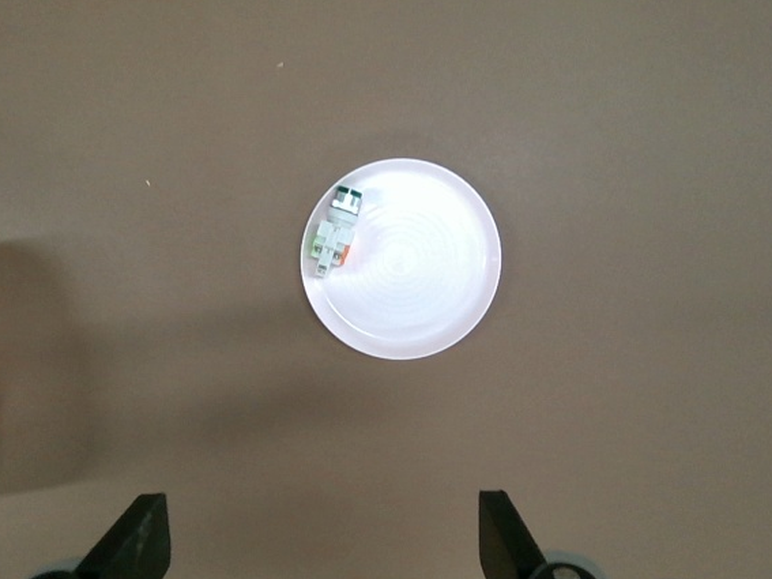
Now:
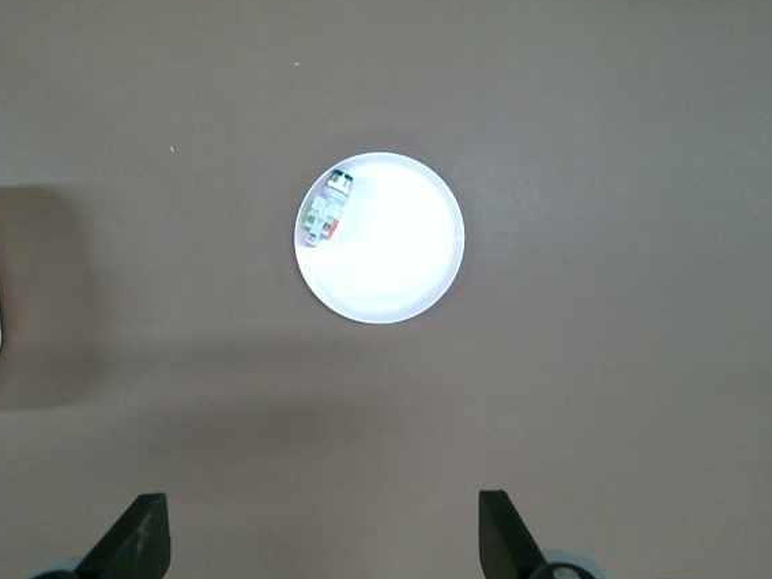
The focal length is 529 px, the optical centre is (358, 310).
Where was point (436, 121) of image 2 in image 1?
[452, 114]
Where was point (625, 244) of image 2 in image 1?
[692, 234]
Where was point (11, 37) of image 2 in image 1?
out of view
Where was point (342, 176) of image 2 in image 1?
[348, 193]
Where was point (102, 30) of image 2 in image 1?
[49, 53]
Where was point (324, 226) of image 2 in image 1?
[334, 255]
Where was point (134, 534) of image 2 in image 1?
on the gripper
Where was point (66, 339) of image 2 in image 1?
[59, 410]
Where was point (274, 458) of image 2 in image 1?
[307, 517]
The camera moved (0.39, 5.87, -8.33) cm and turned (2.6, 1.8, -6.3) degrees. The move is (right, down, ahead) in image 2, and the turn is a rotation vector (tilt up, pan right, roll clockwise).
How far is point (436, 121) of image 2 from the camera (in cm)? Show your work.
In image 1: (452, 114)
Lens distortion: small
With the camera's turn undone = (452, 114) rotated by (-2.6, -1.8, 6.3) degrees = (453, 152)
Disparity in y = 152 - 121 = 31 px
Pixels from centre = 152 - 310 = -158 px
Depth = (focal length · move down - pixels from centre · move ahead) / disparity = (529 · 5.87 - (-158) · (-8.33)) / 31 = (3105.23 - 1316.14) / 31 = 1789.09 / 31 = 57.7 cm
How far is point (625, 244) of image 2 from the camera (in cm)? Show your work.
In image 1: (692, 234)
Lens distortion: small
With the camera's turn undone = (692, 234) rotated by (-2.6, -1.8, 6.3) degrees = (673, 295)
Disparity in y = 295 - 244 = 51 px
Pixels from centre = 295 - 310 = -15 px
Depth = (focal length · move down - pixels from centre · move ahead) / disparity = (529 · 5.87 - (-15) · (-8.33)) / 51 = (3105.23 - 124.95) / 51 = 2980.28 / 51 = 58.4 cm
